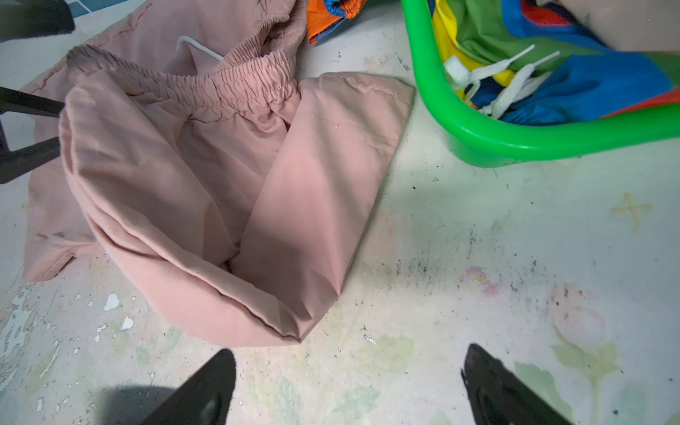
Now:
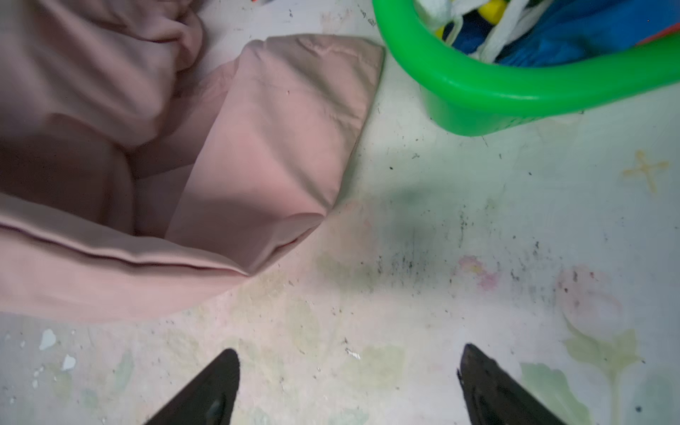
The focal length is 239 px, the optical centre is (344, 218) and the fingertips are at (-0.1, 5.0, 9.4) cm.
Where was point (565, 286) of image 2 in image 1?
[557, 300]
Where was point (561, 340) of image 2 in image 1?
[551, 345]
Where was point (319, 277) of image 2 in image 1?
[347, 272]
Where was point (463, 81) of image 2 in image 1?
[477, 131]
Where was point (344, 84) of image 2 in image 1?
[381, 117]
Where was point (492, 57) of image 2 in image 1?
[501, 112]
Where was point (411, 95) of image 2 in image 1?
[435, 130]
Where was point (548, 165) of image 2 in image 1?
[548, 197]
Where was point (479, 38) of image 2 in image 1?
[492, 95]
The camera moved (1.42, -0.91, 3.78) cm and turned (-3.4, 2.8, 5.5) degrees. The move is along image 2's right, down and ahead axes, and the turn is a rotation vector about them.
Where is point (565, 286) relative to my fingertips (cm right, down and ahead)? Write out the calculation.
Same point in image 1: (557, 300)
Lens distortion: small
Corrected for the turn = (557, 300) rotated by (3.4, -2.8, -5.5) degrees = (540, 263)
Parallax in x = 540 − 565 = -25 px
Pixels from centre = 540 − 344 = 196 px
Depth = (focal length × move right − pixels from centre × move ahead) / parallax = (239 × 1.42 − 196 × 3.78) / (-25) = (339.38 − 740.88) / (-25) = -401.5 / (-25) = 16.1 cm
Right of the camera ≈ 14.9 cm
Down from the camera ≈ 4.2 cm
Offset = (right, down, depth) − fingertips = (14.9, 4.2, 16.1) − (-0.1, 5.0, 9.4) = (15.0, -0.8, 6.7) cm
Is that point where the fingertips would close? no
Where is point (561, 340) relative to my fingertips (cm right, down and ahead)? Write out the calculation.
Same point in image 1: (551, 345)
Lens distortion: small
Corrected for the turn = (551, 345) rotated by (3.4, -2.8, -5.5) degrees = (536, 304)
Parallax in y = 304 − 340 = -36 px
Pixels from centre = 304 − 218 = 86 px
Depth = (focal length × move down − pixels from centre × move ahead) / parallax = (239 × (-0.91) − 86 × 3.78) / (-36) = (-217.49 − 325.08) / (-36) = -542.57 / (-36) = 15.1 cm
Right of the camera ≈ 13.8 cm
Down from the camera ≈ 7.2 cm
Offset = (right, down, depth) − fingertips = (13.8, 7.2, 15.1) − (-0.1, 5.0, 9.4) = (13.9, 2.2, 5.7) cm
Is that point where the fingertips would close? no
